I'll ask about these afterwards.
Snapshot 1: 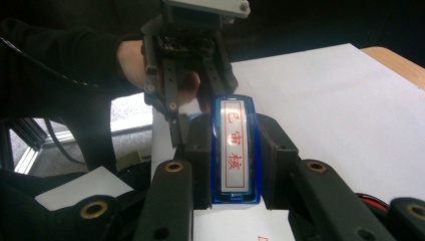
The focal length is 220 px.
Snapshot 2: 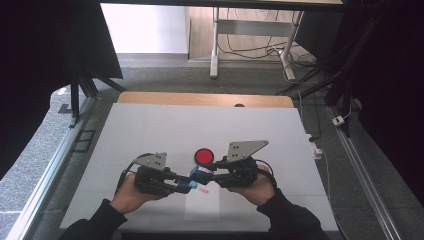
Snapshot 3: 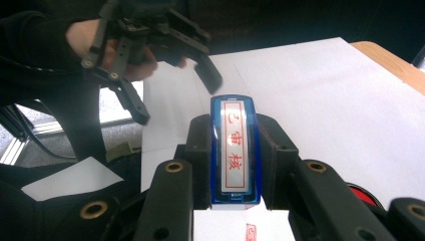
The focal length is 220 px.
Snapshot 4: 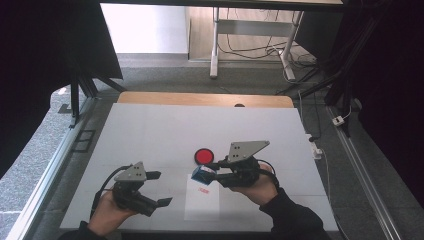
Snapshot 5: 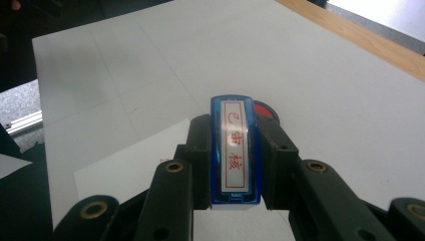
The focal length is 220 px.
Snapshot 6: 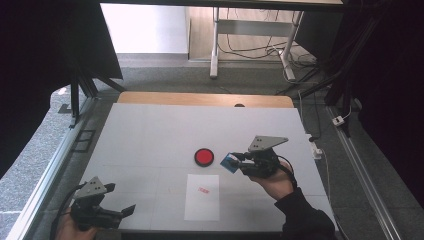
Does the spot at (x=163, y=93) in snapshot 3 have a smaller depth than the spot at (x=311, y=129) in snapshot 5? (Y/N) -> N
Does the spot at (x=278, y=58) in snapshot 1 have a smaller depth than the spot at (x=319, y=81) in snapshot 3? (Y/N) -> N
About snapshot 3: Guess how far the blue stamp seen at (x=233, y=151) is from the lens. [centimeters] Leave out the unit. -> 8.2
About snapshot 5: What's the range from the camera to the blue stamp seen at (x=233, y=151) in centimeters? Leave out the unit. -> 8.3
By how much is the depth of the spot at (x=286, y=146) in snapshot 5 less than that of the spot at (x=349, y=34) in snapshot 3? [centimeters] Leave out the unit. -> 108.6
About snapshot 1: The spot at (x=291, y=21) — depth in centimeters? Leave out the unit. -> 110.2
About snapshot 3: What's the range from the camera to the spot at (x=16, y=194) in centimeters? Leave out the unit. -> 27.1
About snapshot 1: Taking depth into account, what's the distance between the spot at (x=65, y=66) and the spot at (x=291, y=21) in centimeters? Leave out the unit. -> 110.8
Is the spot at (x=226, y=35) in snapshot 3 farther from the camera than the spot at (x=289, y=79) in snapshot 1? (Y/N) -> Y
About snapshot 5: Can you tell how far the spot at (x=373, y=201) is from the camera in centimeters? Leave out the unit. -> 21.7
